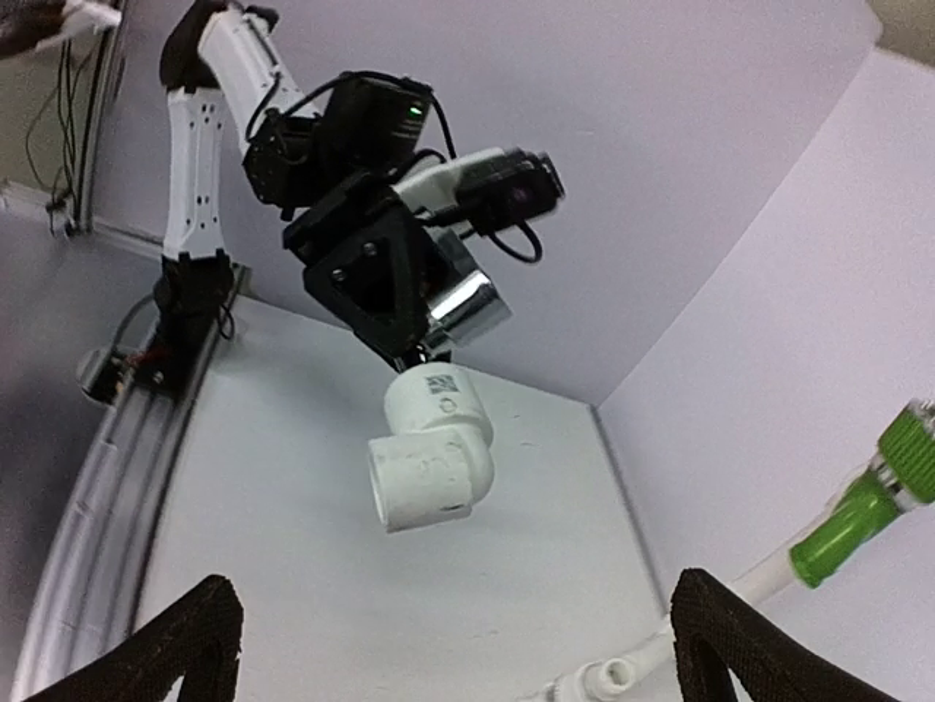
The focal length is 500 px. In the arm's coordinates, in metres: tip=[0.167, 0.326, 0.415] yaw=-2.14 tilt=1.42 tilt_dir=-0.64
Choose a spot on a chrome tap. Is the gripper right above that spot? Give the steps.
Chrome tap: pixel (471, 304)
Spot straight below the gripper: below the picture
Offset right in the picture ≈ 0.011 m
Offset up in the picture ≈ 0.144 m
Picture right, in the arm's axes = (cos(yaw), sin(yaw)) = (cos(-2.14), sin(-2.14)) = (-0.539, -0.842)
Picture up, in the arm's axes = (-sin(yaw), cos(yaw)) = (0.842, -0.539)
Move = offset right · picture right + offset up · picture up = 0.011 · (-0.539, -0.842) + 0.144 · (0.842, -0.539) = (0.115, -0.087) m
Goal = tip + move = (0.167, 0.326) + (0.115, -0.087) = (0.282, 0.239) m
Distance to move = √(0.115² + (-0.087)²) = 0.144 m
Lined up (within 0.02 m)? 0.144 ≥ 0.02, so no
